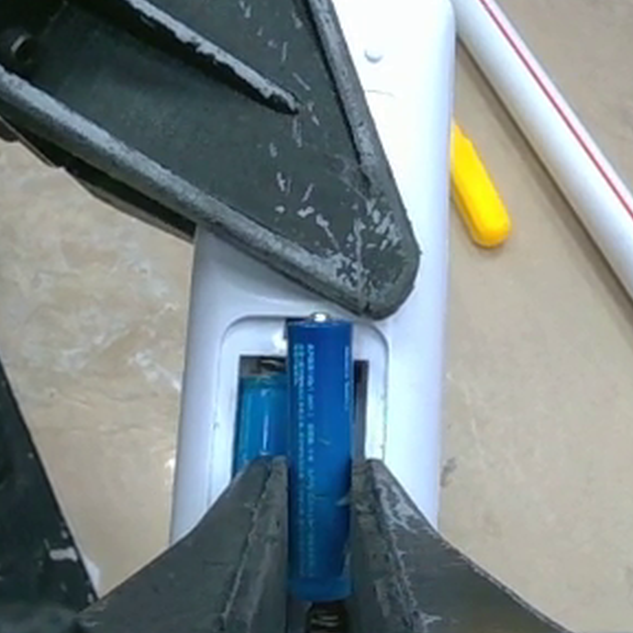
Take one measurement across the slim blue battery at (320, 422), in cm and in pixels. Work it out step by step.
Physical span ≈ 4.3 cm
Endpoints: (319, 317), (322, 601)
Span in the image = √((322 − 319)² + (601 − 317)²) = 284 px
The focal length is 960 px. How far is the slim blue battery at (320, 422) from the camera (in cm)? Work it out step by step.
Distance = focal length × physical span ÷ span in the image = 960 × 4.3 ÷ 284 = 14.5 cm
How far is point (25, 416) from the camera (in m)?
0.385
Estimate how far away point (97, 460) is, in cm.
37.7
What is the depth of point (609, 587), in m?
0.358
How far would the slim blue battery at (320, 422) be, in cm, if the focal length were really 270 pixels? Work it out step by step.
Distance = focal length × physical span ÷ span in the image = 270 × 4.3 ÷ 284 = 4.1 cm
